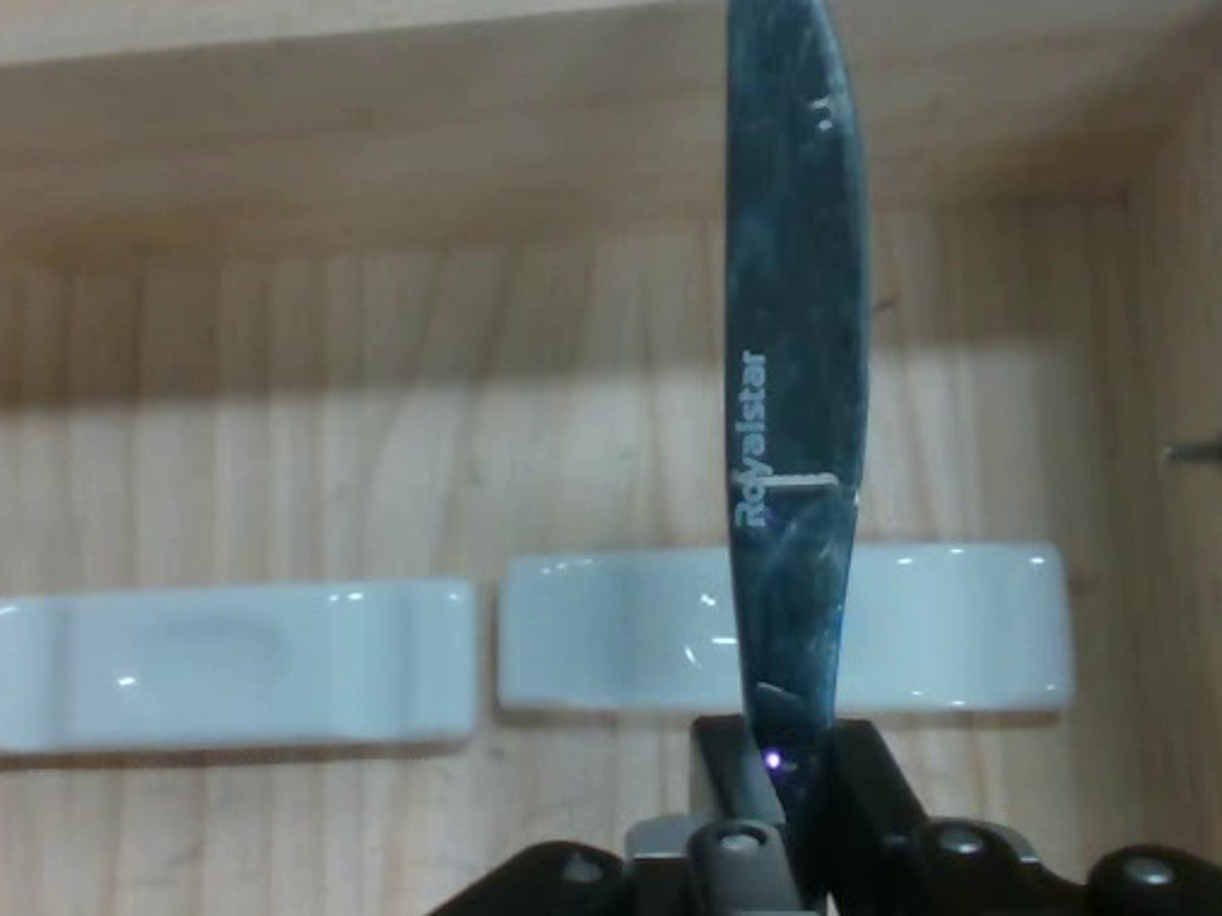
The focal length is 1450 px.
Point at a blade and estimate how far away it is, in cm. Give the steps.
Pixel: (799, 314)
Endpoints: (729, 390), (866, 390)
Apparent size = 866 - 729 = 137 px
True size ~ 1.7 cm
Depth = focal length * true size / apparent size = 1450 * 1.7 / 137 = 18.0 cm
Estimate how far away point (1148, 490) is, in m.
0.300
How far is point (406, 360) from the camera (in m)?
0.327
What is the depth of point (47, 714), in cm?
31.0
